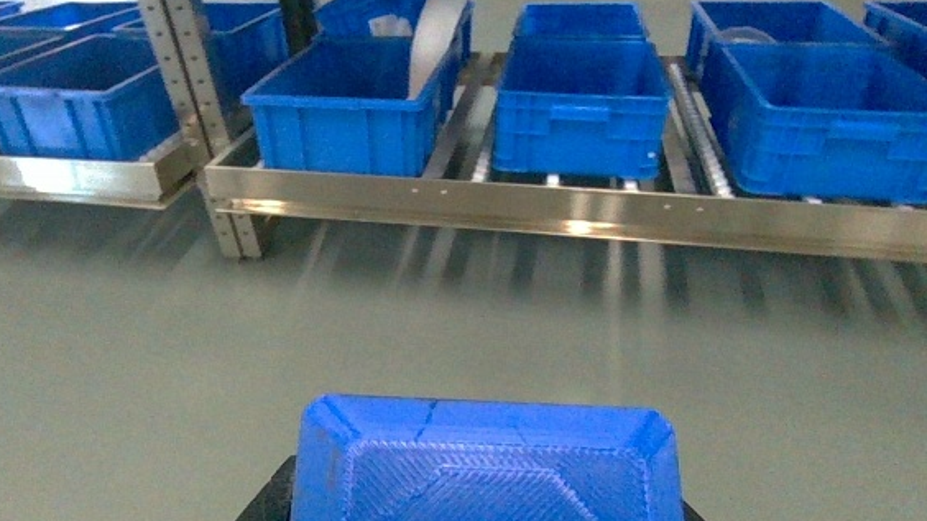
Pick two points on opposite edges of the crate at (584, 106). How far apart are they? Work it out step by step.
Actual size ≈ 30.9 cm
Edge pixels: (498, 102), (665, 111)
Size in pixels = sqrt((665 - 498)^2 + (111 - 102)^2) = 167 px
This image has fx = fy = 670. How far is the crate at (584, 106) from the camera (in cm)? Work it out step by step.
Distance from the camera = focal length * actual size / size in pixels = 670 * 30.9 / 167 = 124.0 cm
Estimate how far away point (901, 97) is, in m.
1.325
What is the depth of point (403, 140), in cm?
127.8
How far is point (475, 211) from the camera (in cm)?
132.5
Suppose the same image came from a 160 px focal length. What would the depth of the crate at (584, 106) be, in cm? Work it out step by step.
Distance from the camera = focal length * actual size / size in pixels = 160 * 30.9 / 167 = 29.6 cm
